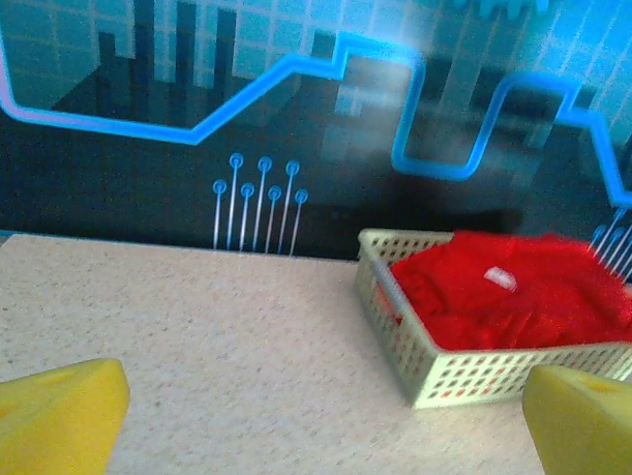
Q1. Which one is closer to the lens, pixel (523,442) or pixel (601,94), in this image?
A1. Pixel (523,442)

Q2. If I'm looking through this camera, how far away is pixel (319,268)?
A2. 565 mm

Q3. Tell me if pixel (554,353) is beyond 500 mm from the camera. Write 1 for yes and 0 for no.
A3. 0

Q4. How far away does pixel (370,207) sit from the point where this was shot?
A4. 578 mm

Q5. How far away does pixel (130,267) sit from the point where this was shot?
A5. 488 mm

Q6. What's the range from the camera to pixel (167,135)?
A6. 491 mm

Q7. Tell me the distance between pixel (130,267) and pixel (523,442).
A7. 463 mm

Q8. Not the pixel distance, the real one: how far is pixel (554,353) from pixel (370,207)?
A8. 294 mm

